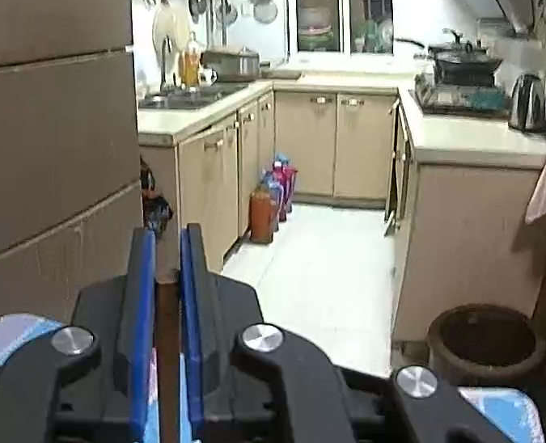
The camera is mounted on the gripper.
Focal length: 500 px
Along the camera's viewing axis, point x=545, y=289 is 151.3cm out.
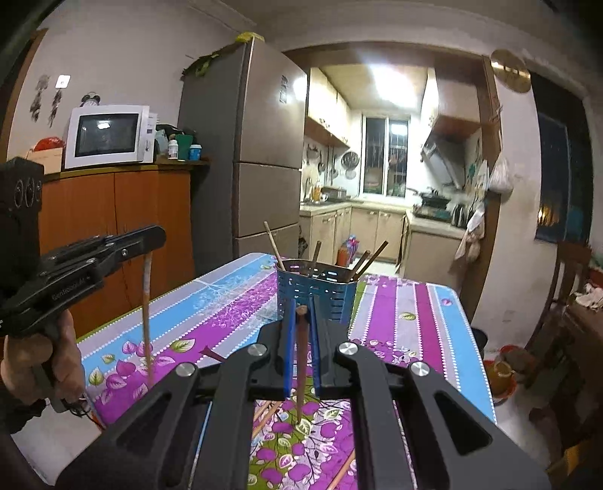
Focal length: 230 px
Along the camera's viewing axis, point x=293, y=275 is 39.0cm out.
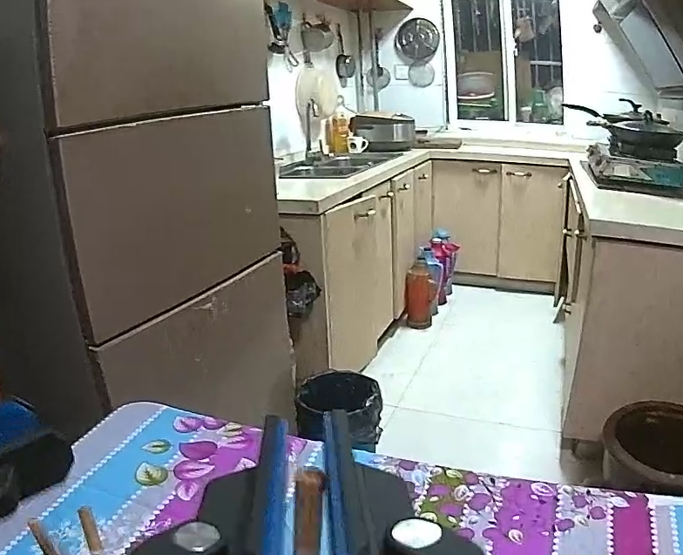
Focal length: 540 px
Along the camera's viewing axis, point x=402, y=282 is 252.2cm out.
